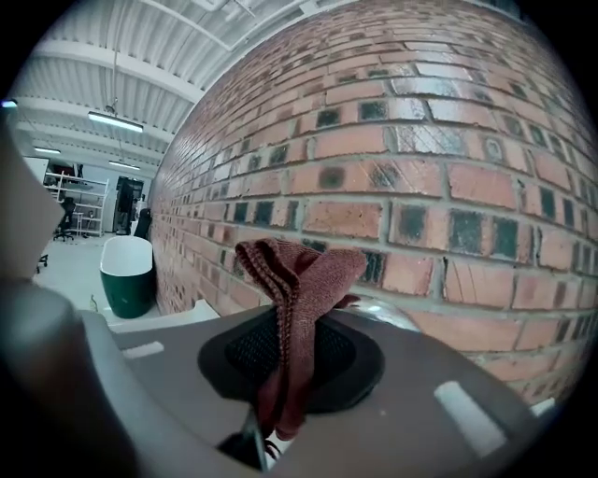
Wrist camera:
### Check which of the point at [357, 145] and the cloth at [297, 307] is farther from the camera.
My answer is the point at [357, 145].

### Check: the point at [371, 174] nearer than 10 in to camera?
Yes

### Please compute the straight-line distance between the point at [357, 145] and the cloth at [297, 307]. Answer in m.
I get 0.226 m.

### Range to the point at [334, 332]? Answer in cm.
It's roughly 7.1 cm from the lens.

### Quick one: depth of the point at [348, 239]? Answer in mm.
The camera is 185 mm from the point at [348, 239].

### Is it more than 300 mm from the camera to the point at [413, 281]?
No

